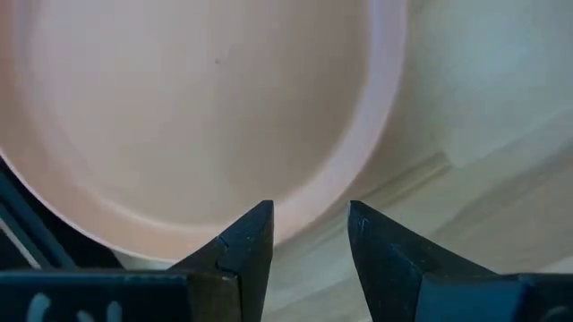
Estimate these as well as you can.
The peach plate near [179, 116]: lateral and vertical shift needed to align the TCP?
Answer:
I'd say 61 mm left and 30 mm up.
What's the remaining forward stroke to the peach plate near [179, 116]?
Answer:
Looks like 37 mm.
